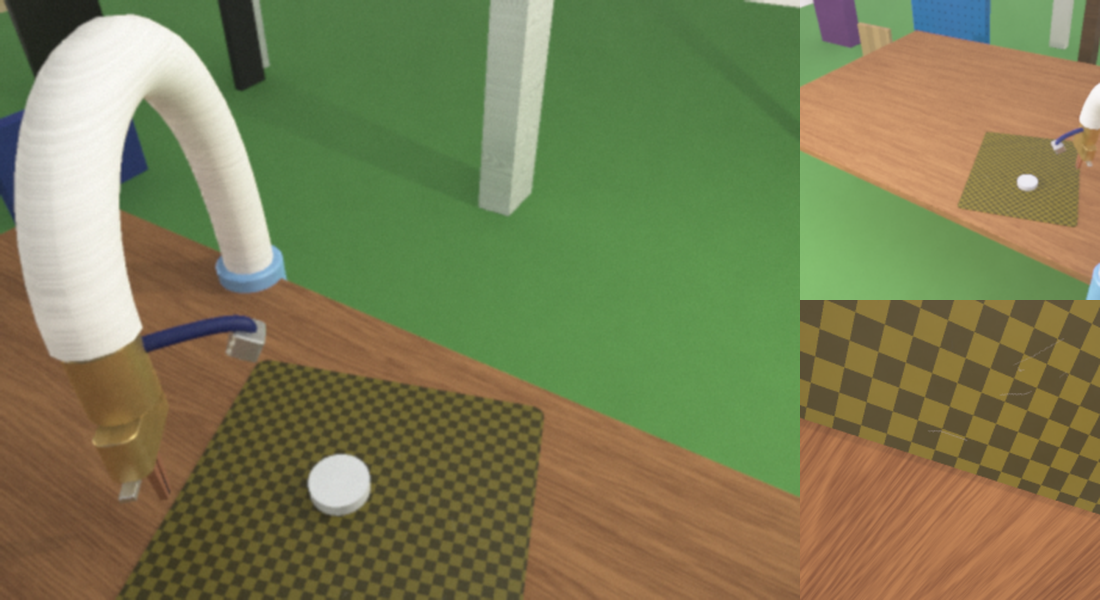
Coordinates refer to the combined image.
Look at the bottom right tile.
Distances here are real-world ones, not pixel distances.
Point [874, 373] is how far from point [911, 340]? 2.0 centimeters
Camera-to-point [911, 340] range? 14.9 centimeters
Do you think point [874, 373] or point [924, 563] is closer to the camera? point [874, 373]
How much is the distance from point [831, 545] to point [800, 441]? 5.5 centimeters
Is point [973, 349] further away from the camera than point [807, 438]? no
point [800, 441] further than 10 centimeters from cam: yes
